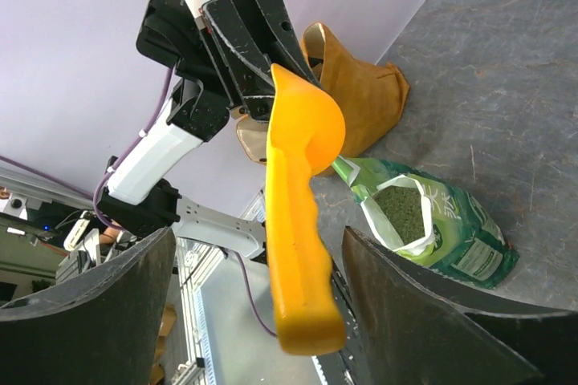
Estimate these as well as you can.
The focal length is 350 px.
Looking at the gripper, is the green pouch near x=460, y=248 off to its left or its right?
right

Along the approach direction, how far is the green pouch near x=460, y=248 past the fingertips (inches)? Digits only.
4.9

